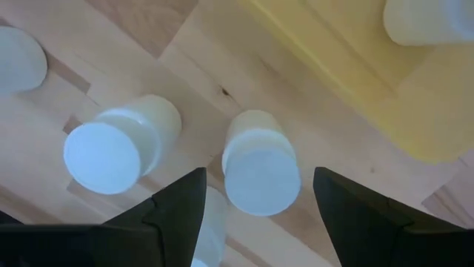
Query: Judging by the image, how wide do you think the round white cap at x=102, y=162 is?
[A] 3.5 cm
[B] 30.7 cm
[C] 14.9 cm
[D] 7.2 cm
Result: [A] 3.5 cm
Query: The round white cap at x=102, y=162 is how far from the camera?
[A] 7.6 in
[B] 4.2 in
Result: [B] 4.2 in
